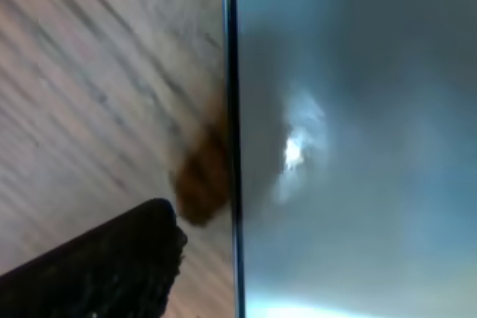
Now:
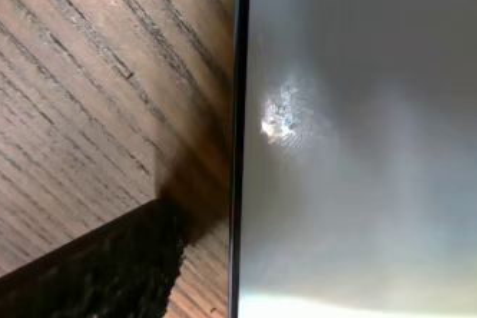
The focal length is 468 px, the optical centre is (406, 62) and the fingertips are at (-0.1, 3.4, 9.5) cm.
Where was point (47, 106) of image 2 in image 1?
[35, 129]
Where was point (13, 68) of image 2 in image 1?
[2, 96]
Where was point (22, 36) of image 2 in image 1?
[8, 69]
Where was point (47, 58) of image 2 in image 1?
[32, 86]
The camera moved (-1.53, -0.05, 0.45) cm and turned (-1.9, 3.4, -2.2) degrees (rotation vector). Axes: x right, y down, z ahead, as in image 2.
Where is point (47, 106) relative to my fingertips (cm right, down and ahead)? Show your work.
Match in image 1: (35, 129)
Lens distortion: small
Without the rotation = (35, 129) rotated by (1.9, -3.4, 2.2) degrees = (-13, 101)
Shift in x = -13 − 47 = -60 px
Pixels from centre = -13 − 406 = -419 px
Depth = (focal length × move right − pixels from centre × move ahead) ÷ shift = (468 × (-1.53) − (-419) × 0.45) ÷ (-60) = (-716.04 − (-188.55)) ÷ (-60) = -527.49 ÷ (-60) = 8.8 cm
Right of the camera = (x − centre x) × depth ÷ focal length = (47 − 406) × 8.8 ÷ 468 = -6.8 cm
Down from the camera = (y − centre y) × depth ÷ focal length = (106 − 62) × 8.8 ÷ 468 = 0.8 cm
From the fingertips = (right, down, depth) − fingertips = (-6.8, 0.8, 8.8) − (-0.1, 3.4, 9.5) = (-6.7, -2.6, -0.7) cm
Between the fingers? no
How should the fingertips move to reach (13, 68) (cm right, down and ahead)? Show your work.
Match in image 1: (2, 96)
Lens distortion: small
Without the rotation = (2, 96) rotated by (1.9, -3.4, 2.2) degrees = (-49, 65)
Shift in x = -49 − 13 = -62 px
Pixels from centre = -49 − 406 = -455 px
Depth = (focal length × move right − pixels from centre × move ahead) ÷ shift = (468 × (-1.53) − (-455) × 0.45) ÷ (-62) = (-716.04 − (-204.75)) ÷ (-62) = -511.29 ÷ (-62) = 8.2 cm
Right of the camera = (x − centre x) × depth ÷ focal length = (13 − 406) × 8.2 ÷ 468 = -6.9 cm
Down from the camera = (y − centre y) × depth ÷ focal length = (68 − 62) × 8.2 ÷ 468 = 0.1 cm
From the fingertips = (right, down, depth) − fingertips = (-6.9, 0.1, 8.2) − (-0.1, 3.4, 9.5) = (-6.8, -3.3, -1.3) cm
Between the fingers? no
